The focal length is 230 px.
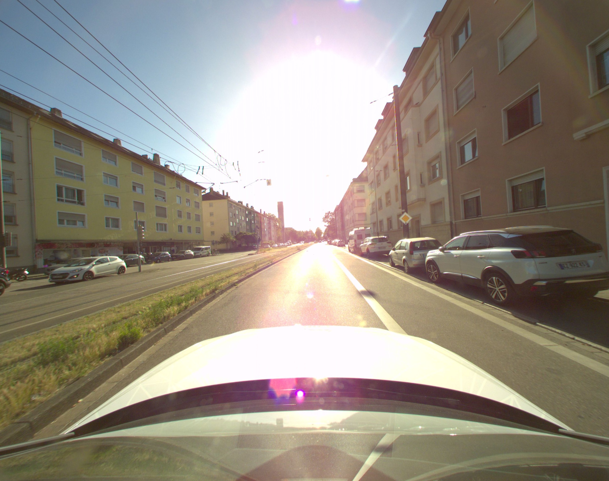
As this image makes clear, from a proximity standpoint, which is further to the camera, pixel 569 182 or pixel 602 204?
pixel 569 182

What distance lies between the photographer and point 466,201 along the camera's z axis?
45.6 ft

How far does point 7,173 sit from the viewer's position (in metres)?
19.8

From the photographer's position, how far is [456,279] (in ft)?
21.4

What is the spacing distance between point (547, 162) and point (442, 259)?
569cm

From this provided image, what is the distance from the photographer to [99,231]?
27679mm

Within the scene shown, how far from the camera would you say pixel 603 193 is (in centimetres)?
660

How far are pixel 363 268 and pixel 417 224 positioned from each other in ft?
35.6

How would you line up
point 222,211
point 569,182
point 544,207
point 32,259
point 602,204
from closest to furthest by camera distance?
1. point 602,204
2. point 569,182
3. point 544,207
4. point 32,259
5. point 222,211

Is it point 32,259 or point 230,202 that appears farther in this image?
point 230,202

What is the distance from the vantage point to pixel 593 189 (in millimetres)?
6871

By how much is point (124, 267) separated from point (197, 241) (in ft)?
114

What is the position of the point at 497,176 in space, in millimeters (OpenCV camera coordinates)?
(8726, -2884, 10549)

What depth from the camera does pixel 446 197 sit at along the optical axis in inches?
580

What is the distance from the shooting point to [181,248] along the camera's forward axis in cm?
4462

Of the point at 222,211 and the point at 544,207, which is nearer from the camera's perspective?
the point at 544,207

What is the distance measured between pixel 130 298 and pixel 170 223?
130ft

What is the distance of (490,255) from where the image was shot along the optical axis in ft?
16.9

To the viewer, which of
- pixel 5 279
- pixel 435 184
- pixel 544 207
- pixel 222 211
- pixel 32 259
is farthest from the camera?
pixel 222 211

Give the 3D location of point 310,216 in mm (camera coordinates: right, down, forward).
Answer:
(450, -5011, 50528)

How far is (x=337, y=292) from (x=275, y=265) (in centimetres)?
893

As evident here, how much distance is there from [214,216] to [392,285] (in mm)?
68127

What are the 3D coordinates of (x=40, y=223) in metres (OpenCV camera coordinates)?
(-25.79, -1.52, 21.87)
